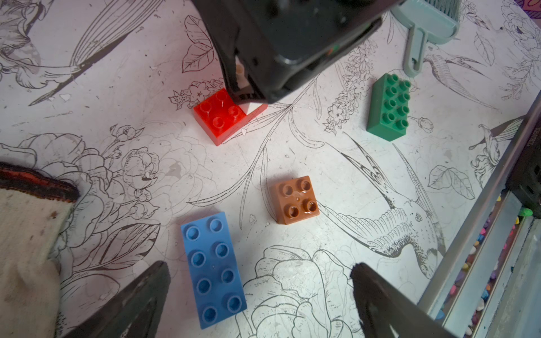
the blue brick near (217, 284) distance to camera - 0.131 m.
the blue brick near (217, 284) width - 0.032 m.
